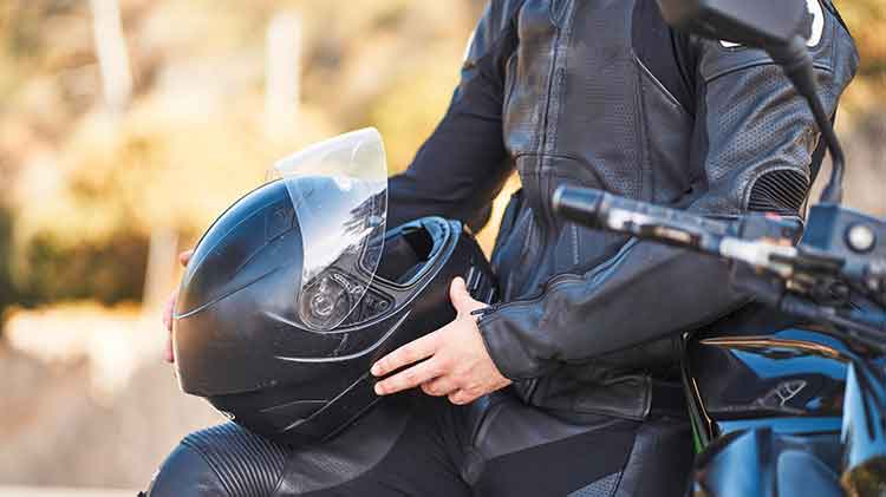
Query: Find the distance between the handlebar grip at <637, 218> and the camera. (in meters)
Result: roughly 1.50 m
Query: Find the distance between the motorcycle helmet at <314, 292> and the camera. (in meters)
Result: roughly 1.88 m
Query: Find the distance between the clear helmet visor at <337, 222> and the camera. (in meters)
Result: roughly 1.91 m
